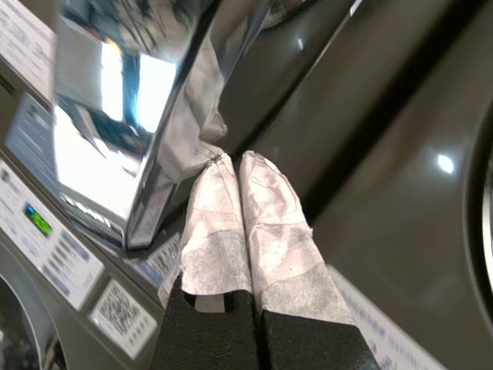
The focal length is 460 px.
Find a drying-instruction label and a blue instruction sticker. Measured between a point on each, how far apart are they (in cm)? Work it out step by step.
Drying-instruction label: at (71, 268), depth ≈ 74.0 cm
Blue instruction sticker: at (30, 135), depth ≈ 75.2 cm
Gap across the image ≈ 22.6 cm
Depth gap = 75.2 - 74.0 = 1.2 cm
Total distance = √(gap across the image² + depth gap²) = √(22.6² + 1.2²) = 22.6 cm
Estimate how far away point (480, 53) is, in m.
0.43
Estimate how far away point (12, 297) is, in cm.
84.1
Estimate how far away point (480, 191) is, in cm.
42.9
